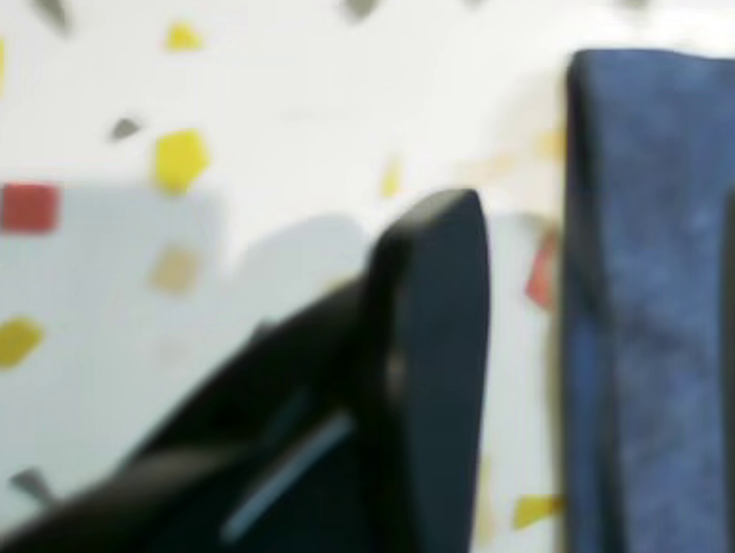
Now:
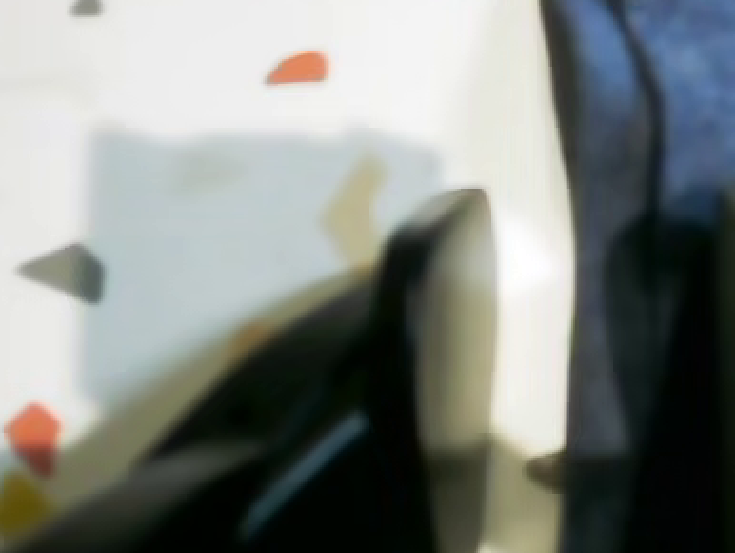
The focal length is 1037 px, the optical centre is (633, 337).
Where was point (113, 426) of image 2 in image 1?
out of view
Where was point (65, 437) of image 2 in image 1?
out of view
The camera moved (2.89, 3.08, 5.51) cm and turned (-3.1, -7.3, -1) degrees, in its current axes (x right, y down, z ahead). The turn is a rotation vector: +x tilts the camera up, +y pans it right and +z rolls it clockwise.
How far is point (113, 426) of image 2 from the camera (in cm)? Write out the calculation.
Same point in image 1: out of view, so can't triangulate
Depth ≈ 11.6 cm
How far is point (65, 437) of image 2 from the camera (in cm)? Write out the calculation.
Same point in image 1: out of view, so can't triangulate
Depth ≈ 11.6 cm
